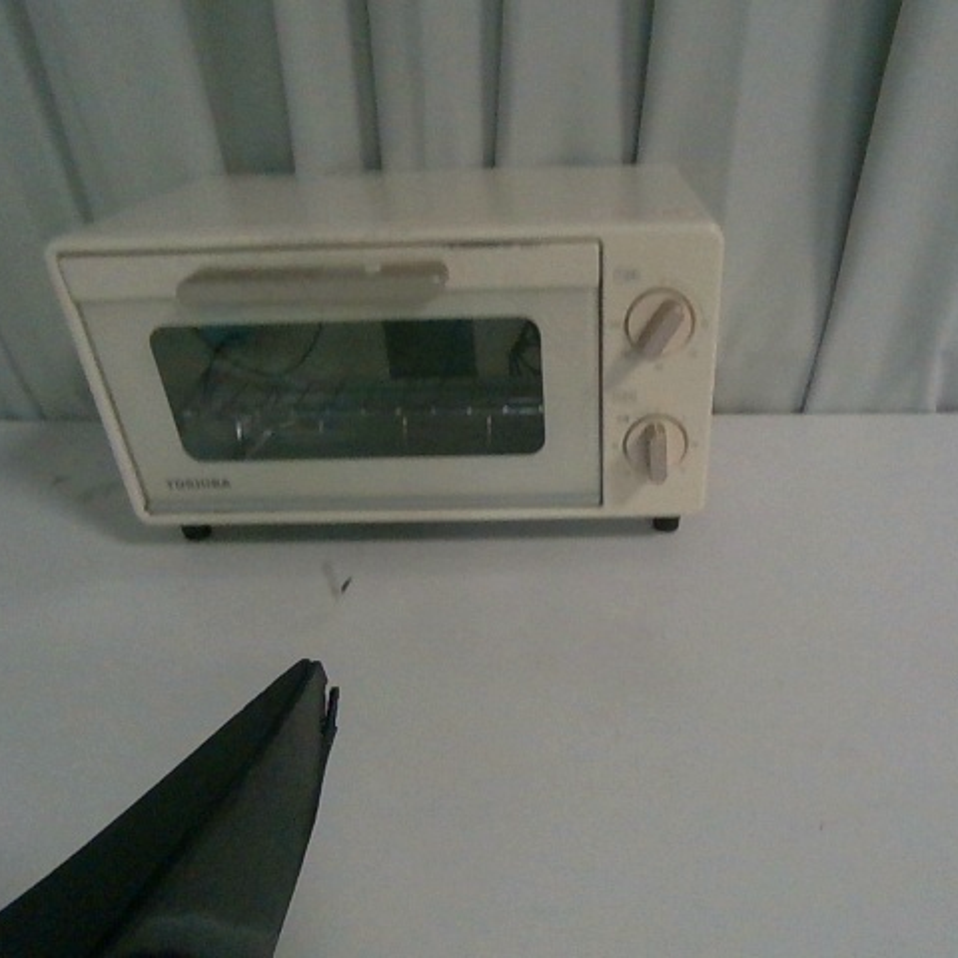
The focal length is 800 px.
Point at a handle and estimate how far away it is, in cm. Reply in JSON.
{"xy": [394, 280], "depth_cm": 42.7}
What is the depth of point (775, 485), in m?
0.618
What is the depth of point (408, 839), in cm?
36.1
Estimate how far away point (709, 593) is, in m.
0.495
